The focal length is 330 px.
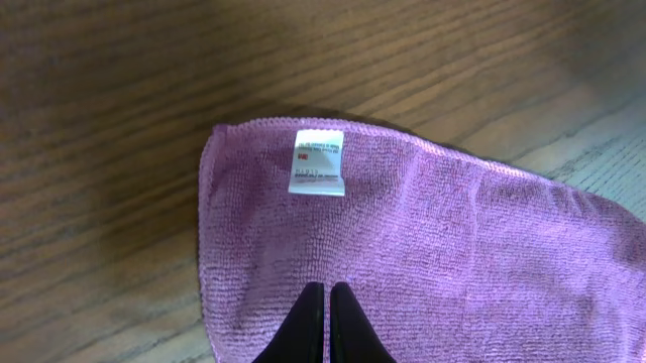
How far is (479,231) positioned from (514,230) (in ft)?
0.075

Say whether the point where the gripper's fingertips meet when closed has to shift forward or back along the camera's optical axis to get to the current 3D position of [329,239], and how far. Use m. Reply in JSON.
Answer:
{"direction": "forward", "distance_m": 0.038}

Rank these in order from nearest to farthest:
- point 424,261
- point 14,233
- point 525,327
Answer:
point 14,233 → point 424,261 → point 525,327

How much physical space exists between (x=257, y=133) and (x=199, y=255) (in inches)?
2.06

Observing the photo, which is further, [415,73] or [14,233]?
[415,73]

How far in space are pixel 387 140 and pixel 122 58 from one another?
0.356 ft

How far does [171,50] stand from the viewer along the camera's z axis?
0.406ft

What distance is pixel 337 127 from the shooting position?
5.44 inches

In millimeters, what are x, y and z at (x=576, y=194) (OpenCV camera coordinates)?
(145, 7, 187)

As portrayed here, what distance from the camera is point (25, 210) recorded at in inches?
4.27

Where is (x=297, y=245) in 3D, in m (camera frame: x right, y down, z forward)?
(-0.011, 0.025, 0.130)

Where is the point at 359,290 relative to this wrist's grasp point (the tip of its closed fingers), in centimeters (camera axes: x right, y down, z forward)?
(1.6, 1.3, 4.7)

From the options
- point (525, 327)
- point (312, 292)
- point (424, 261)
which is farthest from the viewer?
point (525, 327)

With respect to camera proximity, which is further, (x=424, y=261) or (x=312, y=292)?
(x=424, y=261)

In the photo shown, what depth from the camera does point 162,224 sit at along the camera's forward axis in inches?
4.81

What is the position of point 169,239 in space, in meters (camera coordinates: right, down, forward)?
(-0.059, 0.022, 0.123)

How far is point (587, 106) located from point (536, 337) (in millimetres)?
142

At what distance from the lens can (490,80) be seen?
176mm

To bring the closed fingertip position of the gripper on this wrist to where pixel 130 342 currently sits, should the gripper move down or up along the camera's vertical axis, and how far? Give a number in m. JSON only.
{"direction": "down", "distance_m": 0.025}

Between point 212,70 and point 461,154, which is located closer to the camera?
point 212,70

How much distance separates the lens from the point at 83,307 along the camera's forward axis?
4.47 inches

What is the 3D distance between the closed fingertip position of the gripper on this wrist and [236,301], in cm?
4.6

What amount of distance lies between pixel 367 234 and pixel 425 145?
0.052 meters

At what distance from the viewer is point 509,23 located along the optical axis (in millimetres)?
181

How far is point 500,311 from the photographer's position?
16.8 cm

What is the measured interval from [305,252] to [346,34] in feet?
0.321

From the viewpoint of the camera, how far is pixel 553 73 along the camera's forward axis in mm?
192
